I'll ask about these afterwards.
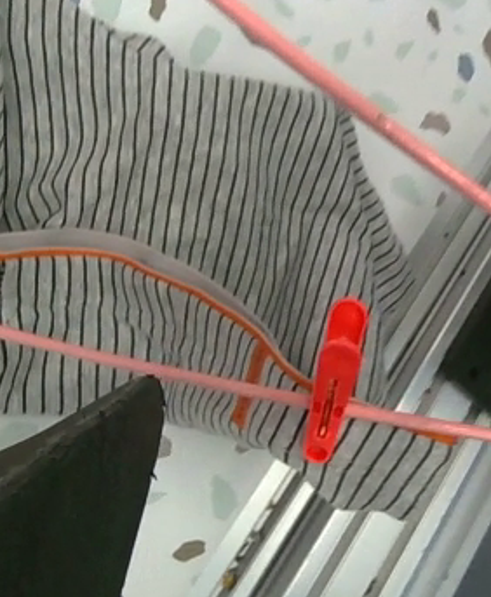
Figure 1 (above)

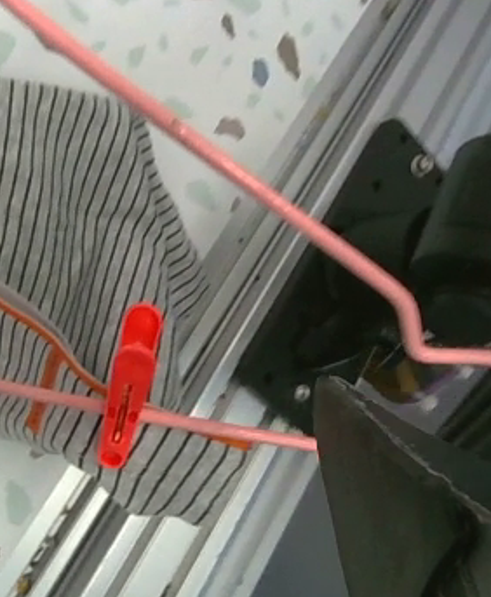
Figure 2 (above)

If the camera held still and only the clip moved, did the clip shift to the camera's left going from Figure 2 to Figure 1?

No

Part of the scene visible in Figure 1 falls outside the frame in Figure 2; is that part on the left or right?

Left

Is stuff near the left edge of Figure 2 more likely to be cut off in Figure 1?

No

